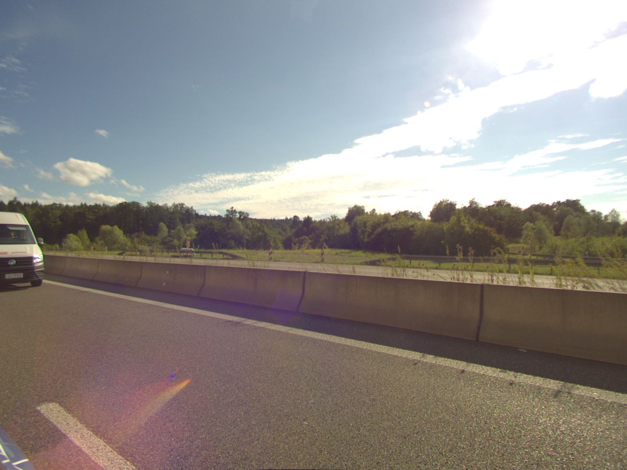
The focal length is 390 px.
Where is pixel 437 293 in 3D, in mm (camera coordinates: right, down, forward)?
(1977, 903, 6325)

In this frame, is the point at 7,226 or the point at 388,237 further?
the point at 388,237

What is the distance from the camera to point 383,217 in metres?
56.0

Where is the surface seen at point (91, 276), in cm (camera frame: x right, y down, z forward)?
(-865, 156, 1494)

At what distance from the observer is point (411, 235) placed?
4518 cm

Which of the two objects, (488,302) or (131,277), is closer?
(488,302)

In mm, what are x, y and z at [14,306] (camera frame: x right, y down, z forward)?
(-7060, 1654, 8996)

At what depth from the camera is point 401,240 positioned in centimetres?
4549

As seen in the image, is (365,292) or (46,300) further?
(46,300)

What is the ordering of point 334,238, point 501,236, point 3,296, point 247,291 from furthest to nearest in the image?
point 334,238 → point 501,236 → point 3,296 → point 247,291

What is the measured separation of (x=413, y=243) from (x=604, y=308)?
1558 inches

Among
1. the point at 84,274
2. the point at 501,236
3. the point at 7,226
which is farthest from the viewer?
the point at 501,236

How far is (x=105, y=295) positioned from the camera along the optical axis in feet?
36.0

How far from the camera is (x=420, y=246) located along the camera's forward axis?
137ft

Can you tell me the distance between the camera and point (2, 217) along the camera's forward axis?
1432 centimetres

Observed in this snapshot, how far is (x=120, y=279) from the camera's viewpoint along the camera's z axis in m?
13.3

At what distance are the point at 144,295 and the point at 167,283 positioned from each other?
693 mm

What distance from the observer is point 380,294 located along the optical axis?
22.7 feet

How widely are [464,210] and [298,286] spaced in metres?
32.1

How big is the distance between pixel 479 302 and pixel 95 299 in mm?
9342

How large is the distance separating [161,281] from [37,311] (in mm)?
3576

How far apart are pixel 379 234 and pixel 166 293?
4008 cm

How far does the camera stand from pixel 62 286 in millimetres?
13334
